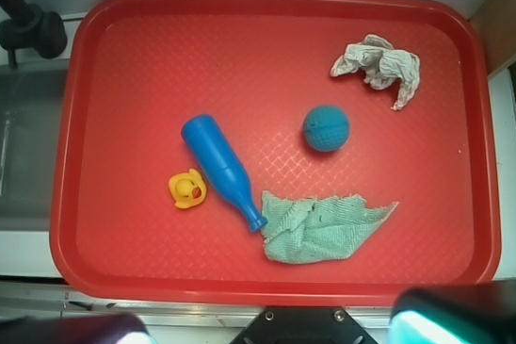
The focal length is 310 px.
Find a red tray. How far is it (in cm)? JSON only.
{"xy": [159, 64], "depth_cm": 30.2}
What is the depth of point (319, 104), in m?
0.30
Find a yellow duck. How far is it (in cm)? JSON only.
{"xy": [187, 187], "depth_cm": 28.2}
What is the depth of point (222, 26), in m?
0.31
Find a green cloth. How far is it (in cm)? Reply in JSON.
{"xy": [320, 227], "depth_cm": 27.9}
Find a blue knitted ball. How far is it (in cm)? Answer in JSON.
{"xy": [326, 128], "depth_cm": 26.9}
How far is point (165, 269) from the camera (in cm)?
28.3
